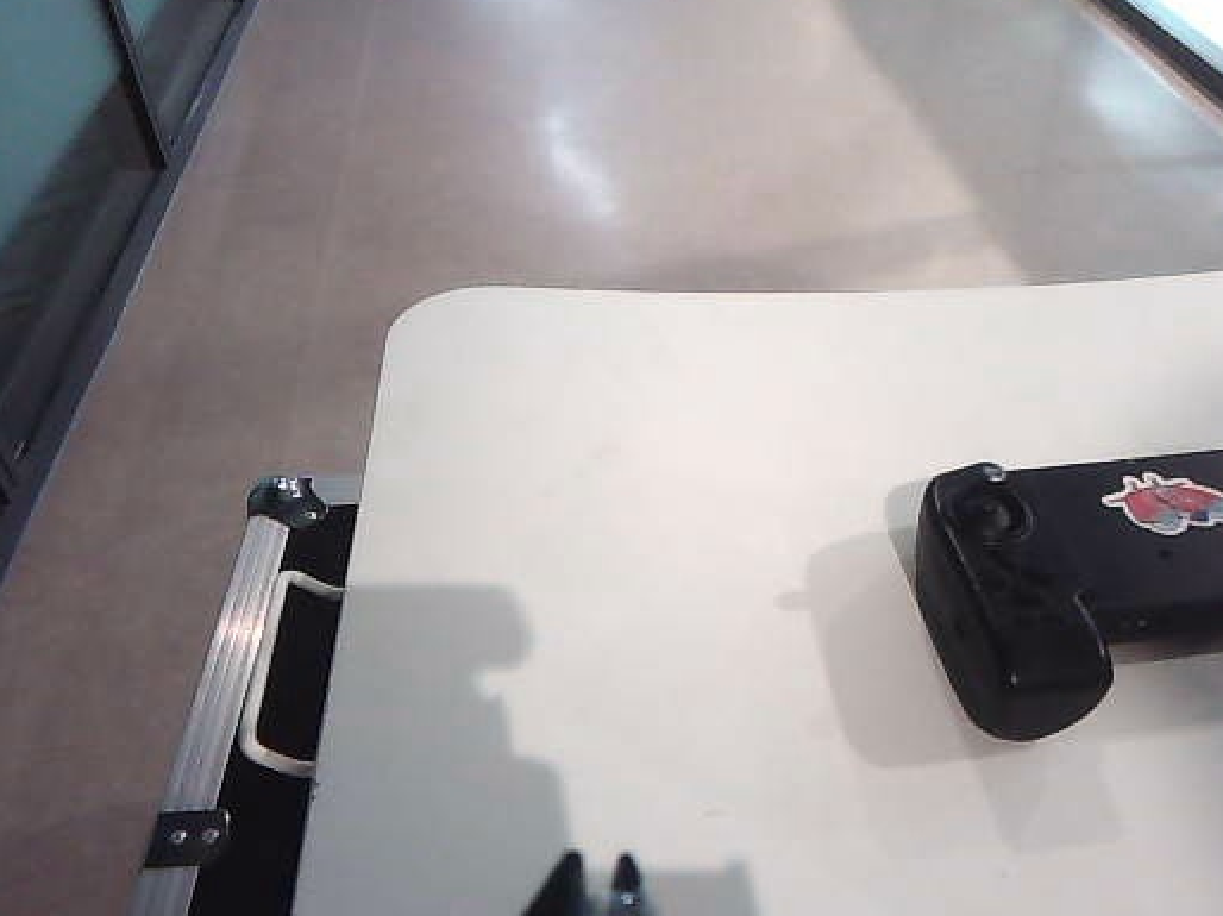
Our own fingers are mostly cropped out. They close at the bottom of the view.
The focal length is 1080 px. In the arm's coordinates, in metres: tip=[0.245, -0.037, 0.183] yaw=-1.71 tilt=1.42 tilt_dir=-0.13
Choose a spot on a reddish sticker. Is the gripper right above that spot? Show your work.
Reddish sticker: pixel (1162, 505)
Going straight down, the gripper lands: below the picture
Offset right in the picture ~ 0.180 m
Offset up in the picture ~ 0.276 m
Picture right, in the arm's axes = (cos(yaw), sin(yaw)) = (cos(-1.71), sin(-1.71)) = (-0.139, -0.990)
Picture up, in the arm's axes = (-sin(yaw), cos(yaw)) = (0.990, -0.139)
Move = offset right * picture right + offset up * picture up = 0.180 * (-0.139, -0.990) + 0.276 * (0.990, -0.139) = (0.248, -0.217) m
New position = tip + move = (0.245, -0.037) + (0.248, -0.217) = (0.493, -0.254) m
Distance to move = sqrt(0.248**2 + (-0.217)**2) = 0.330 m
Lined up (within 0.02 m)? 0.330 >= 0.02, so no
